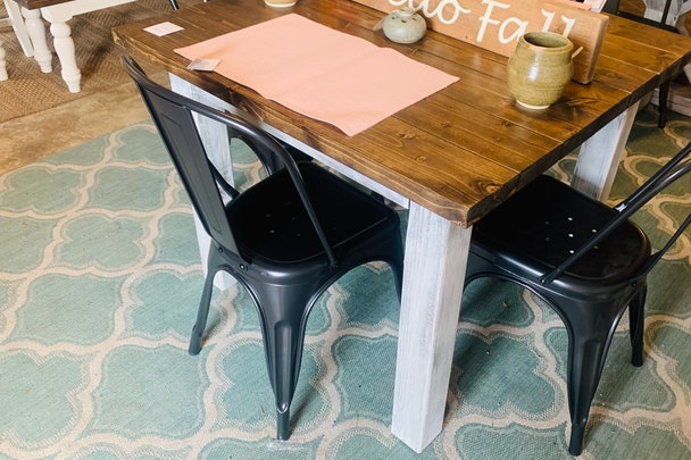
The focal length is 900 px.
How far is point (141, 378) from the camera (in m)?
1.705
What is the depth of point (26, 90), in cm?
270.4
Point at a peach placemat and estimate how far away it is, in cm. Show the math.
Position in the image: (321, 70)
Opposite edges: (175, 50), (452, 82)
Size in pixels = √((452 − 175)² + (82 − 50)²) = 279 px
True size ≈ 46.9 cm
Distance from the camera = focal length × true size / size in pixels = 900 × 46.9 / 279 = 151.3 cm
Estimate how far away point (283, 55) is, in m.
1.561
